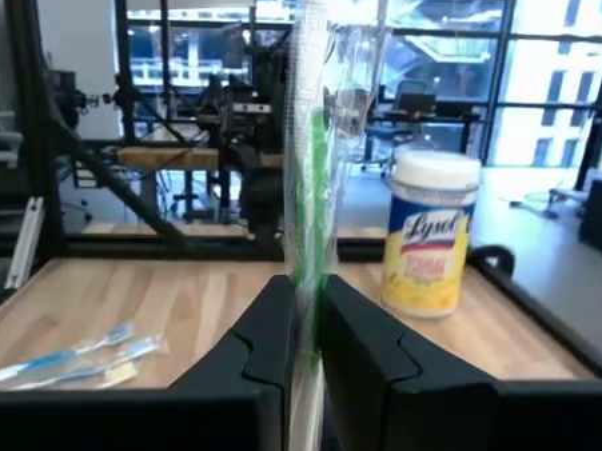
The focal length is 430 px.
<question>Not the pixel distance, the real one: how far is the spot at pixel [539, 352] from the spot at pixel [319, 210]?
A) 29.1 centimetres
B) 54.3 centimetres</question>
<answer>B</answer>
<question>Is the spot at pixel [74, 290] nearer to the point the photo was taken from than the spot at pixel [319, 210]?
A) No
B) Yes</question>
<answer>A</answer>
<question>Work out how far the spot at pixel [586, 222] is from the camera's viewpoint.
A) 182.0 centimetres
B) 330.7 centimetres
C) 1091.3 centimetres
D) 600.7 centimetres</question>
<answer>B</answer>
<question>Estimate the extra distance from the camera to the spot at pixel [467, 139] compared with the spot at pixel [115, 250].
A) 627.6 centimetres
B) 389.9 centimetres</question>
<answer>B</answer>
